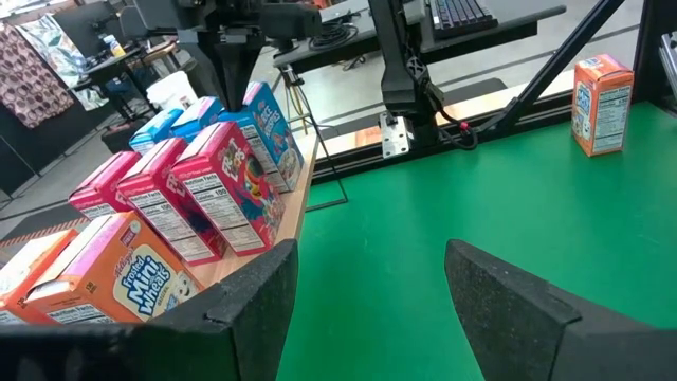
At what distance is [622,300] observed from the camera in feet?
1.132

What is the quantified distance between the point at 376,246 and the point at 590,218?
0.281 meters

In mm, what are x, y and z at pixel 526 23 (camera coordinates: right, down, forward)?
(463, -425, 850)

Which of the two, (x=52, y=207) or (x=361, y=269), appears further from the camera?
(x=52, y=207)

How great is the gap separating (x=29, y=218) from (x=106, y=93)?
1471 millimetres

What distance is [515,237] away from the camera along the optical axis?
1.459 ft

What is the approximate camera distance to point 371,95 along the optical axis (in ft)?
9.551

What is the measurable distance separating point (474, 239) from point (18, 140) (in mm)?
5700

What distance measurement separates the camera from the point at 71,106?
488.1 centimetres

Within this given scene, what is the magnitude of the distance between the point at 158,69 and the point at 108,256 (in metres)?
4.464

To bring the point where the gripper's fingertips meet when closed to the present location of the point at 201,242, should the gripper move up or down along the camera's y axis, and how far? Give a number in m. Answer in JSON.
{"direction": "down", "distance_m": 0.033}

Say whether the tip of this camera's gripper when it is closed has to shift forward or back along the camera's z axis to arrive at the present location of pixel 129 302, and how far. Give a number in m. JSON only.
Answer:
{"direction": "forward", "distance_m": 0.131}

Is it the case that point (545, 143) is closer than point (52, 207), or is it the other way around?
point (545, 143)

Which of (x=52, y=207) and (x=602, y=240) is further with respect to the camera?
(x=52, y=207)

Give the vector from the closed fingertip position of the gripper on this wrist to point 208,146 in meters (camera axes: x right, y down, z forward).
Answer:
(-0.130, -0.061, 0.199)

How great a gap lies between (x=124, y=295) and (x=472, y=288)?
0.243m

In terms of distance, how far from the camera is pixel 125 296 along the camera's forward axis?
0.238 metres

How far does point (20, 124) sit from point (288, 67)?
5099 mm

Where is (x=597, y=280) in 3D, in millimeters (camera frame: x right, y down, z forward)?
(277, 95, 368)

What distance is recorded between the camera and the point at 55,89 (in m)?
4.736

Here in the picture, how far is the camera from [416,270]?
0.458 m

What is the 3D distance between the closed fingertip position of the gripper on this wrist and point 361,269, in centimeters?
39.1

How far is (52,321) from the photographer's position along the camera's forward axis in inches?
9.08

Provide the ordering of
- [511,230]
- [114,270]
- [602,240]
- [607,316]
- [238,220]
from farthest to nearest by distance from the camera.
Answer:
[511,230], [602,240], [238,220], [114,270], [607,316]

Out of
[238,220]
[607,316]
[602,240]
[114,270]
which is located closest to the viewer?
[607,316]

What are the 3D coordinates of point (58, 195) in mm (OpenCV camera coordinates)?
(-3033, 18, 3634)

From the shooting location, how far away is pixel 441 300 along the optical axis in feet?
1.354
